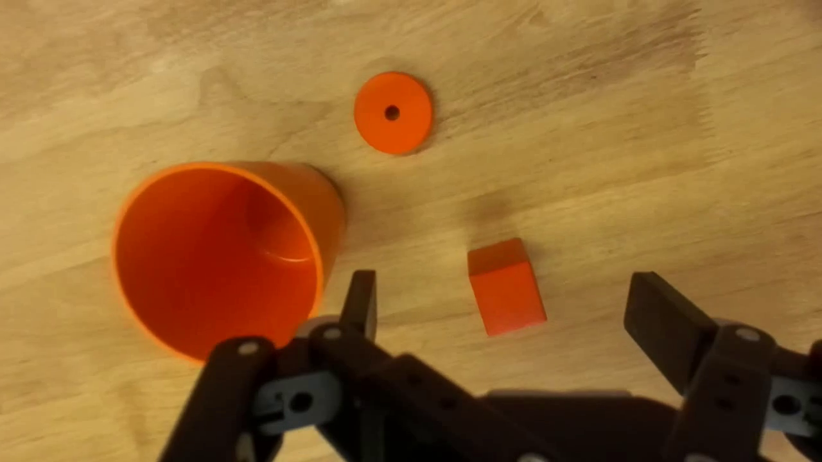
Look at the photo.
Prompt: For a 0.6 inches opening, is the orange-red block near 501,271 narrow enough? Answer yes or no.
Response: No.

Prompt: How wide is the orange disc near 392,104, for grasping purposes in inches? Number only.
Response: 1.4

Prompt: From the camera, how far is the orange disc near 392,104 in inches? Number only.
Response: 8.5

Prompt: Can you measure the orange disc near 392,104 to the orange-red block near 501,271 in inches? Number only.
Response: 3.6

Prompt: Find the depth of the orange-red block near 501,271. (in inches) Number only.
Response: 8.2

